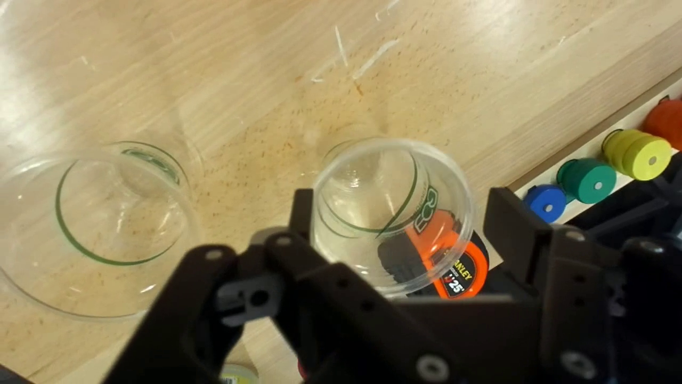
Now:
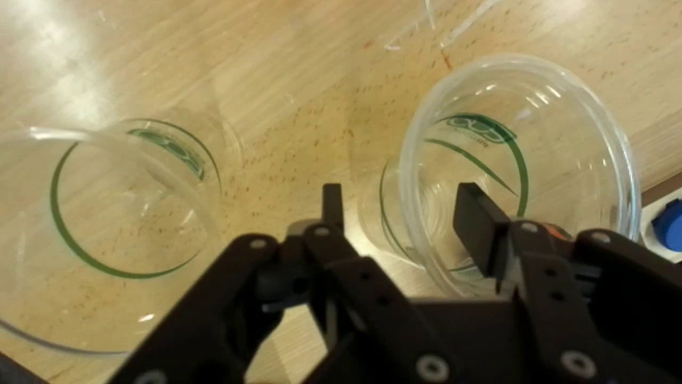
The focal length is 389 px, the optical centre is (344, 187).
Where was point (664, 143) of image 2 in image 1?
[522, 144]
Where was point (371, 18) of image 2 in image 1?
[300, 59]
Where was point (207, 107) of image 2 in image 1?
[173, 129]
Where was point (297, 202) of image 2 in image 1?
[250, 202]
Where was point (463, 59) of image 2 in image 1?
[371, 87]
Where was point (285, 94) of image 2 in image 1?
[236, 117]
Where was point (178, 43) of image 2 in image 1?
[148, 80]
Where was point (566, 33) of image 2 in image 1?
[442, 68]
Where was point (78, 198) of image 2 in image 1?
[60, 209]
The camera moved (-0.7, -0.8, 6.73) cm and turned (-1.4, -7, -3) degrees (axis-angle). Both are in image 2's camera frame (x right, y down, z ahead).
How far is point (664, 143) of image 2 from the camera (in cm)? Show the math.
In image 1: (522, 144)
Lens distortion: small
Without the rotation = (522, 144) rotated by (1.4, 7, 3) degrees = (586, 142)
Parallax in x = 586 - 664 = -78 px
Pixels from centre = 586 - 344 = 242 px
Depth = (focal length * move right - pixels from centre * move ahead) / parallax = (389 * (-0.7) - 242 * 6.73) / (-78) = (-272.3 - 1628.66) / (-78) = -1900.96 / (-78) = 24.4 cm
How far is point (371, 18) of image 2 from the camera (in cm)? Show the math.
In image 1: (300, 59)
Lens distortion: small
Without the rotation = (300, 59) rotated by (1.4, 7, 3) degrees = (355, 48)
Parallax in y = 48 - 18 = 30 px
Pixels from centre = 48 - 187 = -139 px
Depth = (focal length * move down - pixels from centre * move ahead) / parallax = (389 * (-0.8) - (-139) * 6.73) / 30 = (-311.2 - (-935.47)) / 30 = 624.27 / 30 = 20.8 cm
